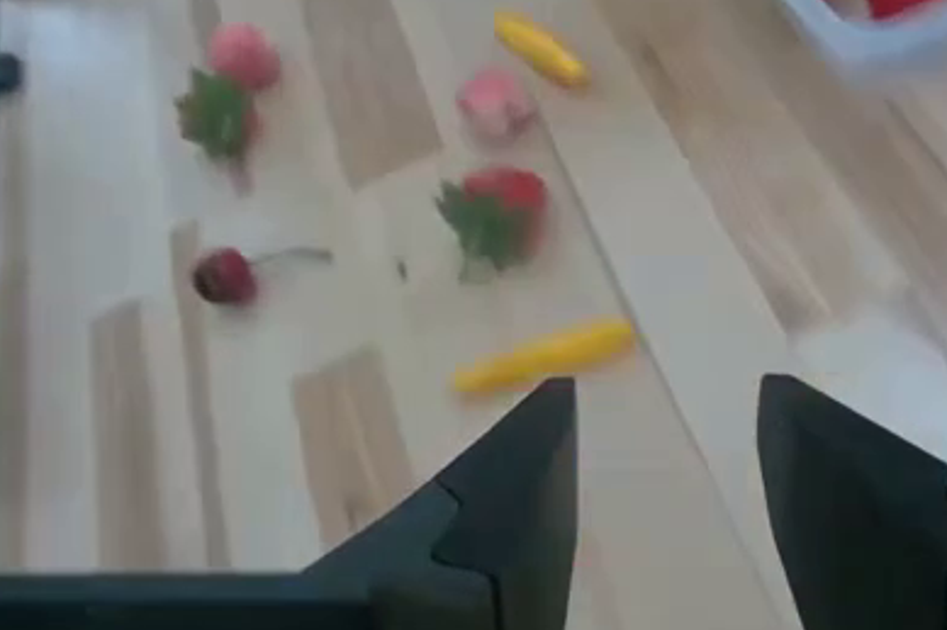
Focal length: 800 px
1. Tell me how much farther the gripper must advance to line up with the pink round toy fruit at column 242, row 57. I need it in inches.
11.4 inches
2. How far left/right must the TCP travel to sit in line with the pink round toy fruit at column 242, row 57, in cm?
17.9 centimeters left
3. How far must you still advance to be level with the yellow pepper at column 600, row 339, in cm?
15.4 centimeters
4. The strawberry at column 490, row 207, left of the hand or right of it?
left
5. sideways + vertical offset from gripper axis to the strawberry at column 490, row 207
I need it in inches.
1.9 inches left, then 1.0 inches down
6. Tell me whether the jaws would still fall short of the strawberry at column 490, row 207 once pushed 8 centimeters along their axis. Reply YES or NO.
YES
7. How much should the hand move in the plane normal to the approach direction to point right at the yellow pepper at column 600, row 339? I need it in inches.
0.4 inches left, then 2.5 inches down
